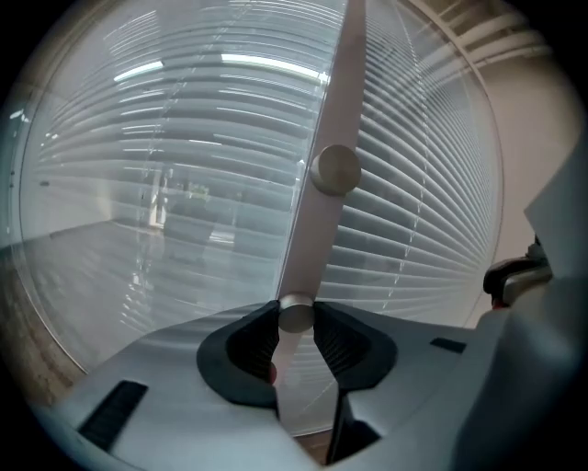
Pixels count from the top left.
The z-distance from the camera to the small round metal knob at (296, 315) is 96 millimetres.
The nearer to the camera, of point (347, 215) and point (278, 186), is point (278, 186).
In the real scene, point (181, 195) and the small round metal knob at (296, 315) are separated by 146 millimetres, point to point.
The segment joining point (278, 186) and point (323, 164) has a length of 51 millimetres.
The depth of point (253, 194) is 122 millimetres.
